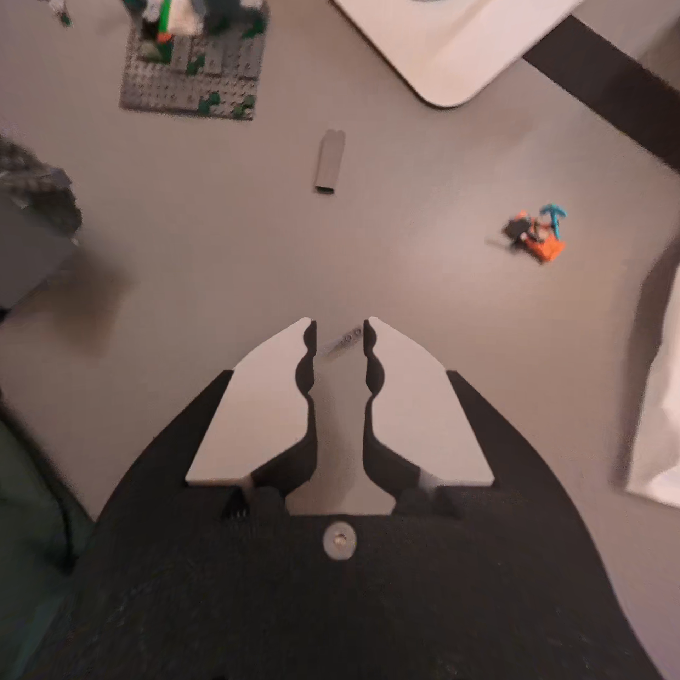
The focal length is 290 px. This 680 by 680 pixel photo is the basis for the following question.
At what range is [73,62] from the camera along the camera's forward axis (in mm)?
272

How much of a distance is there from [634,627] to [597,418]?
0.170 meters

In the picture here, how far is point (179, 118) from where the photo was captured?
10.34 inches

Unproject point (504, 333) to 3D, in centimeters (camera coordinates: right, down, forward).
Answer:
(13.7, -0.5, 23.7)

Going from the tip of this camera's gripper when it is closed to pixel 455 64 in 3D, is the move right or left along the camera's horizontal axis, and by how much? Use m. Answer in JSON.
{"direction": "right", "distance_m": 0.095}

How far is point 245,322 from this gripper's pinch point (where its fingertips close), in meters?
0.144

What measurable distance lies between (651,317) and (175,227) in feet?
1.347

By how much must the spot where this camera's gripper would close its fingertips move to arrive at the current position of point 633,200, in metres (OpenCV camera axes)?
(0.233, -0.102, 0.083)

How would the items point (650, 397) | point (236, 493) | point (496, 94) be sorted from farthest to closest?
point (496, 94) > point (650, 397) > point (236, 493)

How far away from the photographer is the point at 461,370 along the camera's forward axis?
24.1 cm

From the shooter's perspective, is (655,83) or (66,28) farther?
(66,28)

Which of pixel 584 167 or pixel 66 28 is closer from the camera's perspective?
pixel 584 167

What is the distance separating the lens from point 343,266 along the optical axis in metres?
0.250

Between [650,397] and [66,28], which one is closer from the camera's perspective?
[650,397]

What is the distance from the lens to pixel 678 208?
0.734ft

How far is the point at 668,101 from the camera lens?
0.224m

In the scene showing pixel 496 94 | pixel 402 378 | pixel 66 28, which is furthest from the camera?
pixel 66 28

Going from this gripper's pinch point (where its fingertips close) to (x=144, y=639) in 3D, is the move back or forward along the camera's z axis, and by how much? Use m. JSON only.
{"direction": "back", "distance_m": 0.105}

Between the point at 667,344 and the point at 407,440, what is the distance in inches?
10.33

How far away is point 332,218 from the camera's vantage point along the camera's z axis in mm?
251

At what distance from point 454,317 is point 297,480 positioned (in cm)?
20.6

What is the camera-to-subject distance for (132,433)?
0.271 metres

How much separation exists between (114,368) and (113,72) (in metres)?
0.279

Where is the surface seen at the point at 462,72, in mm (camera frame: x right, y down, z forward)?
(100, -220, 235)

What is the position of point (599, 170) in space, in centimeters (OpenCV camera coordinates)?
(20.8, -13.6, 22.9)

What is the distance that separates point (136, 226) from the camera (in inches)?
10.57

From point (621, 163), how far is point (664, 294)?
110mm
